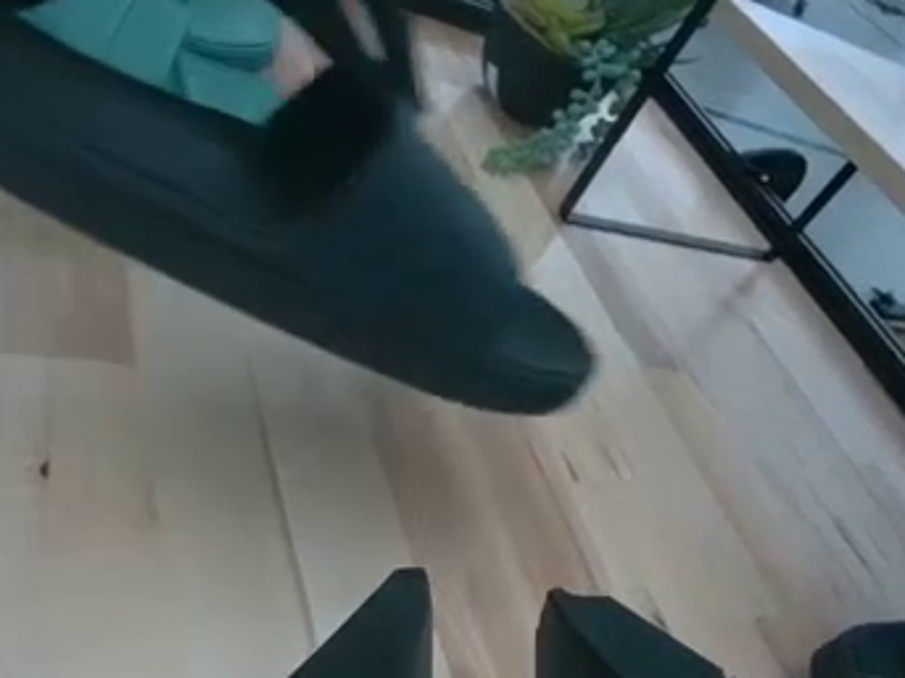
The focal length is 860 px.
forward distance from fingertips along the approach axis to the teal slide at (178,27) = 32 cm
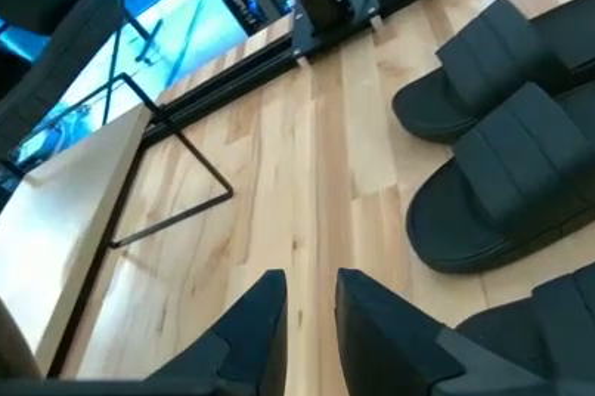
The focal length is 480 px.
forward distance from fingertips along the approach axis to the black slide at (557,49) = 29 cm
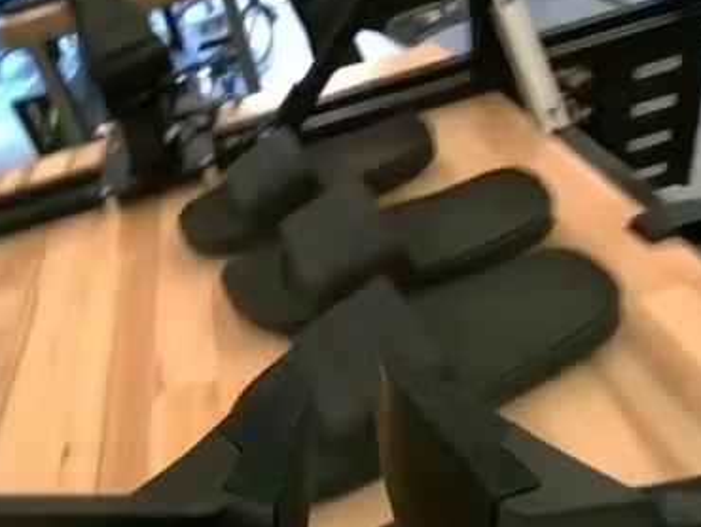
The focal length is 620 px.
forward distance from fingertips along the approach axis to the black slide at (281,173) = 39 cm
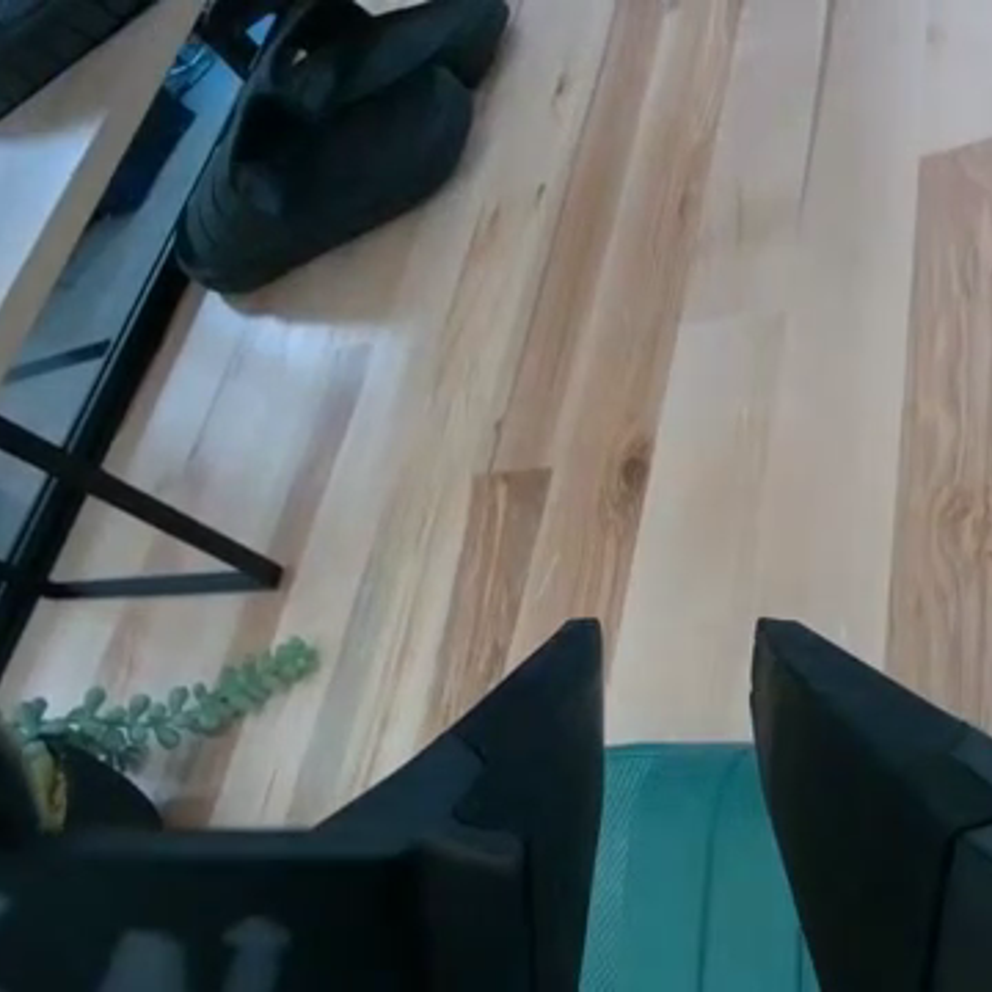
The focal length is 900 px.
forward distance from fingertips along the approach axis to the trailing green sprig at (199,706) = 22 cm
